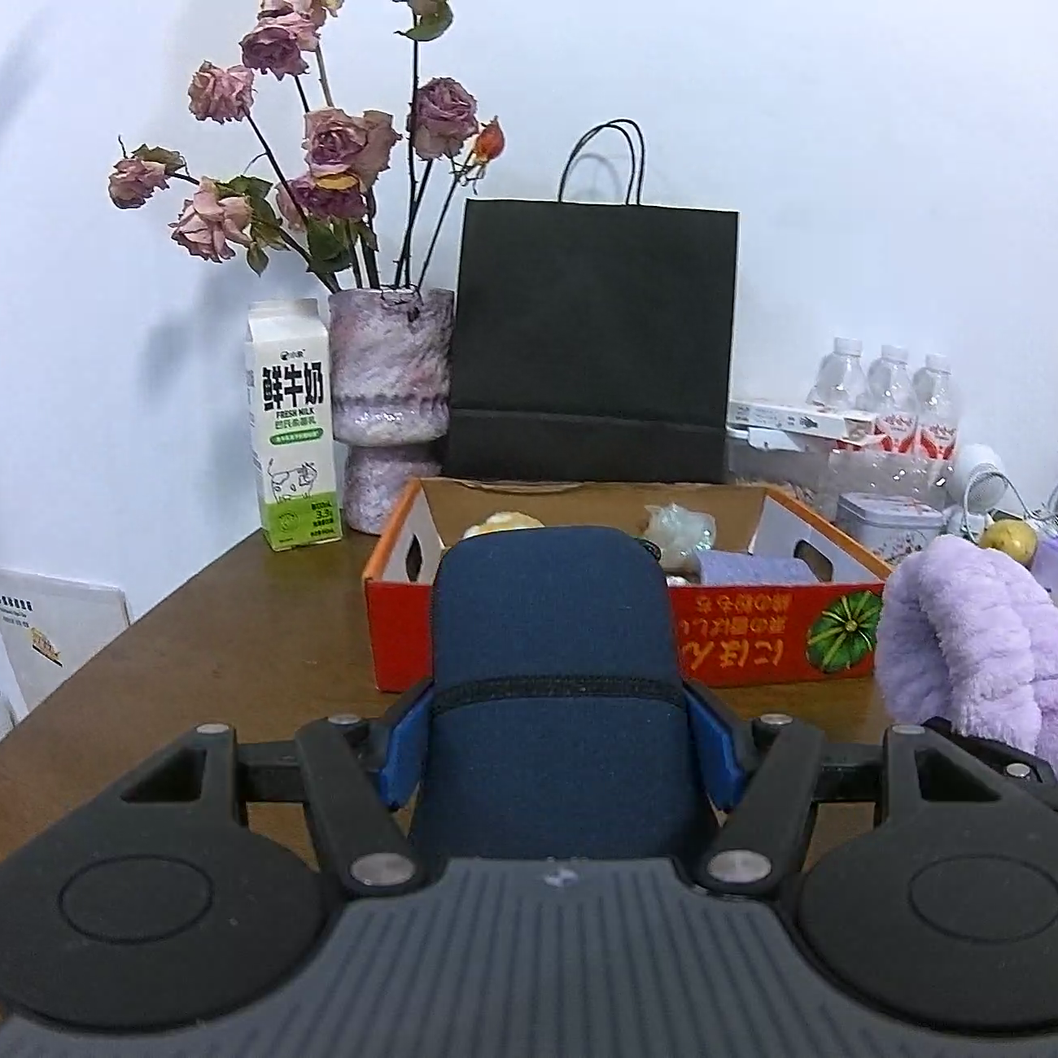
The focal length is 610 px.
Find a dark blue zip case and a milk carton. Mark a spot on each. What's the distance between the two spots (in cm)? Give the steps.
Dark blue zip case: pixel (553, 652), depth ~ 13.9 cm
Milk carton: pixel (291, 424), depth ~ 51.5 cm
Gap across the image ~ 28.1 cm
Depth gap = 51.5 - 13.9 = 37.6 cm
Straight-line distance = sqrt(gap across the image**2 + depth gap**2) = sqrt(28.1**2 + 37.6**2) = 46.9 cm
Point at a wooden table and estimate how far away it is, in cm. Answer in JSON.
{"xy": [239, 652], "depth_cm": 36.8}
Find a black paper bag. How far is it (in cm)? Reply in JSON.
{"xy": [595, 341], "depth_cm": 52.8}
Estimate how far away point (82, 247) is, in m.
0.590
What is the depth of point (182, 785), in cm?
7.8
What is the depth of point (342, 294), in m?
0.510
